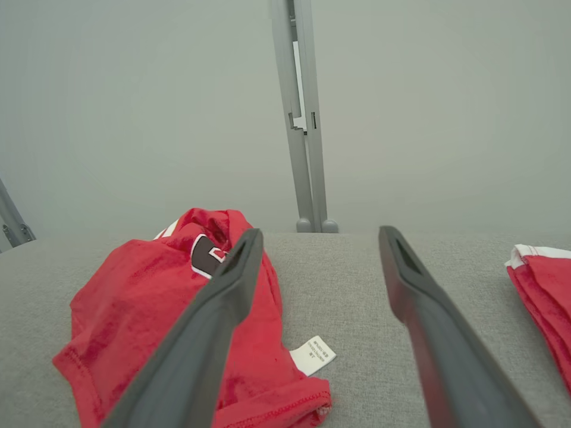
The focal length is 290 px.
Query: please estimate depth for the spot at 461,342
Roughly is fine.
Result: 6 centimeters
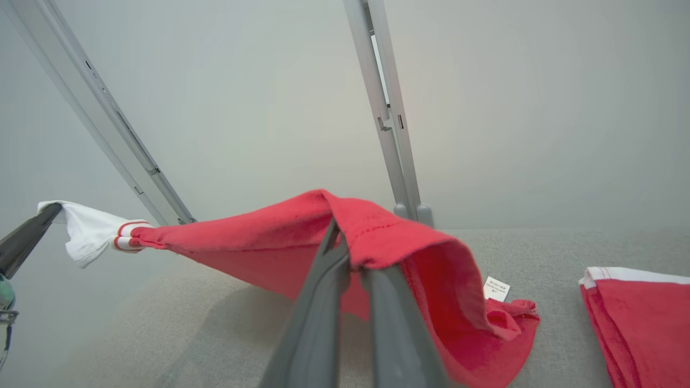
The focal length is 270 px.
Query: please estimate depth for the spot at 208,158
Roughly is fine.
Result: 99 centimeters
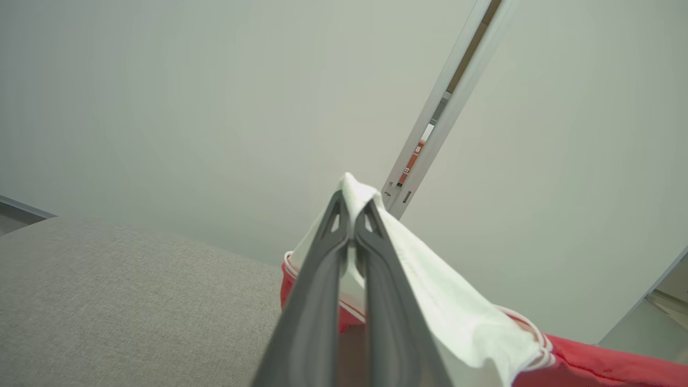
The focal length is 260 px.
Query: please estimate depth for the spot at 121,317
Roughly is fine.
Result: 25 centimeters
